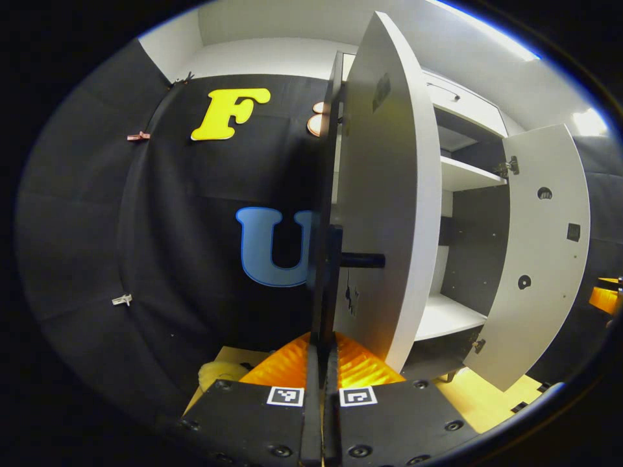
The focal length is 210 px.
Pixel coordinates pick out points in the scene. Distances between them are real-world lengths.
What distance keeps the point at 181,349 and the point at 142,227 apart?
21.96 inches

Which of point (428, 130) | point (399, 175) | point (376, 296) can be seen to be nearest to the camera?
point (428, 130)

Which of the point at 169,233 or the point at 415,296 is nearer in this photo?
the point at 415,296

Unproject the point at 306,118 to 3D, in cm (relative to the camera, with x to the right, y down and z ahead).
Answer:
(-2.1, -43.7, 59.6)

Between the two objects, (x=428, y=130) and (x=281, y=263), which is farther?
(x=281, y=263)

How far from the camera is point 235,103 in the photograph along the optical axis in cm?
57.2

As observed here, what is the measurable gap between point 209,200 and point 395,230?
2.000ft

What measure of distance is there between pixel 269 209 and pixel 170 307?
21.70 inches

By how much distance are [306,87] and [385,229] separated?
0.771 metres

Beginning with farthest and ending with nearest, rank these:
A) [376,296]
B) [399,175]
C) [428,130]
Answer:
[376,296] → [399,175] → [428,130]

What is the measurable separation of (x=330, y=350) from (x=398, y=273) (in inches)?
2.49

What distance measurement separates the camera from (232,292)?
603 mm

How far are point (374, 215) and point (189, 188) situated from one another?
2.090 ft

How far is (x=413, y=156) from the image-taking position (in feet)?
0.299

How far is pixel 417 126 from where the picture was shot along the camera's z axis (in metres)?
0.086

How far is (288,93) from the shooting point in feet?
1.917

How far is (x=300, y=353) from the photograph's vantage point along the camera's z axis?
0.097 m

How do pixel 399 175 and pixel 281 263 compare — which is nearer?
pixel 399 175

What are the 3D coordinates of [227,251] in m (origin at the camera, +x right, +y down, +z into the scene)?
(-0.257, 0.061, 0.595)

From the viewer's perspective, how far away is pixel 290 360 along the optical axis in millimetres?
88

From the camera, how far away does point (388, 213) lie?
0.122 m

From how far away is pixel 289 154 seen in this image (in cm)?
59.8

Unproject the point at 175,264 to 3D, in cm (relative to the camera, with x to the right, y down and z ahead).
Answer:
(-45.9, 11.7, 58.5)
